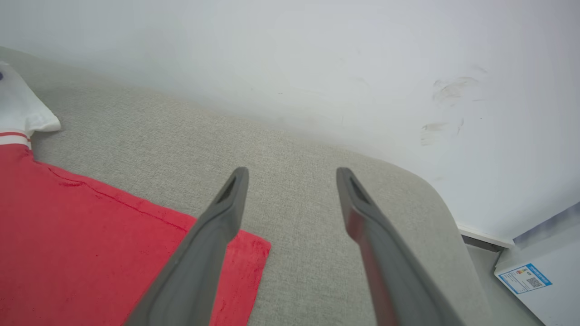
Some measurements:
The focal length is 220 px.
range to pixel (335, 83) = 19.4 inches
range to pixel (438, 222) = 13.0 inches
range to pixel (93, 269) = 6.9 inches
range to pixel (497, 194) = 23.9 inches
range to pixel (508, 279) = 27.9 inches
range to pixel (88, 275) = 6.8 inches
